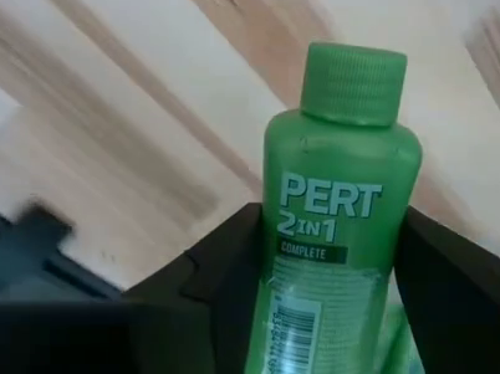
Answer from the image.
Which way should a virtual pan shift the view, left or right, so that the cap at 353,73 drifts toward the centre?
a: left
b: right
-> b
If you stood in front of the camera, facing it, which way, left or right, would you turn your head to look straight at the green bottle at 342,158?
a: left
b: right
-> a
